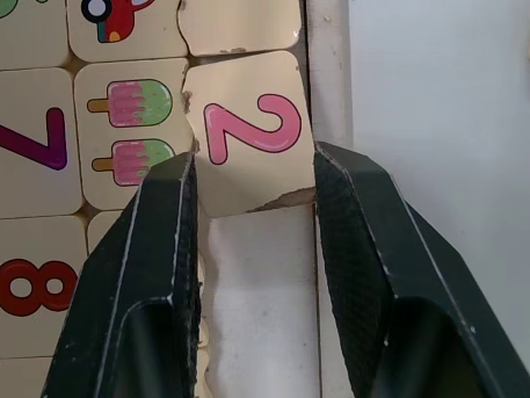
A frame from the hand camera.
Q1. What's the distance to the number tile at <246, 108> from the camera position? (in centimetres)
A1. 10.7 cm.

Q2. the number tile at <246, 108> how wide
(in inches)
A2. 1.0 in.

